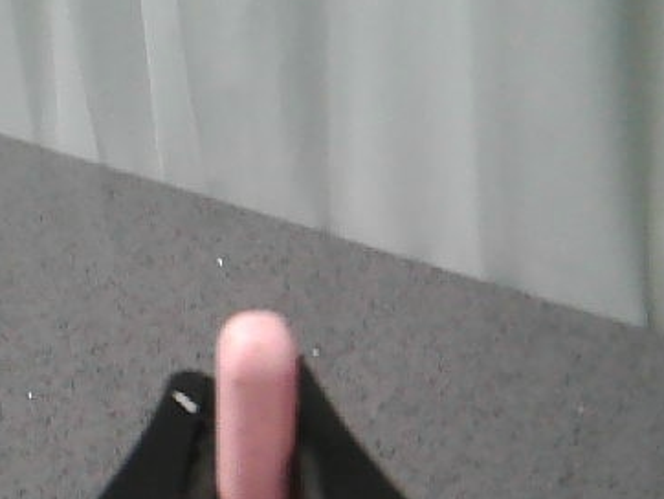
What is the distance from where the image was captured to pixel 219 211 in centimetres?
79.4

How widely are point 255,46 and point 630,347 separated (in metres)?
0.344

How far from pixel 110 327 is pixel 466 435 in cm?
26.0

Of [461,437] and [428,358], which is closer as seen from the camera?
[461,437]

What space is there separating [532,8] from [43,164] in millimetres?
532

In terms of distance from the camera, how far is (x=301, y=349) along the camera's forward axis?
2.033ft

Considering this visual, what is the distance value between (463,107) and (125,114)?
0.346 meters

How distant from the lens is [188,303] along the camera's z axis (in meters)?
0.668

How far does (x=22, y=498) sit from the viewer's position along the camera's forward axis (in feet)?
1.654

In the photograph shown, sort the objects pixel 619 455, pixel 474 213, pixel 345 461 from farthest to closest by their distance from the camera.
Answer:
pixel 474 213 > pixel 619 455 > pixel 345 461

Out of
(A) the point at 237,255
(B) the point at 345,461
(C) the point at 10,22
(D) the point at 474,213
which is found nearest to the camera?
(B) the point at 345,461

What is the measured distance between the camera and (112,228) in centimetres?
77.1

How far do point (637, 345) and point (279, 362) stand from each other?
1.881 feet

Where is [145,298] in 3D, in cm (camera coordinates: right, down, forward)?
(-14.1, 3.7, 67.6)

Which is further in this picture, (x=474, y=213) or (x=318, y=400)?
(x=474, y=213)

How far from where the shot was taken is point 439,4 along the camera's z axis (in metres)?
0.614

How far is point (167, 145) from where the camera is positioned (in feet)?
2.676

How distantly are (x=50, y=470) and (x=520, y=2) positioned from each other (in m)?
0.404

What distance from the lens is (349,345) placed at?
623mm

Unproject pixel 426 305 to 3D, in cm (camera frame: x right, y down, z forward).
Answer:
(6.7, 3.9, 66.3)

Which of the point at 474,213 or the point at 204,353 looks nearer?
the point at 204,353

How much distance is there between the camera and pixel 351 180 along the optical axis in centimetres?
72.4

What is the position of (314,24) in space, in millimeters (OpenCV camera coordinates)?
(-13, -169, 676)
